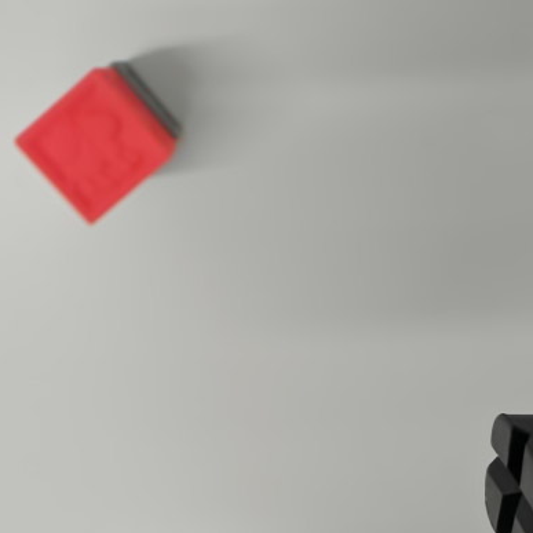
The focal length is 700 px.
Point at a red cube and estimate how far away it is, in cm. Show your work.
Location: (108, 135)
Edges: (65, 96), (141, 181)
Apparent size = √((141 - 65)² + (181 - 96)²) = 114 px
Real size ≈ 5.4 cm
Depth = focal length · real size / apparent size = 700 · 5.4 / 114 = 33.2 cm
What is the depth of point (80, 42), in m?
0.425
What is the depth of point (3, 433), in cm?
49.0
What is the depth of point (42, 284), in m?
0.463
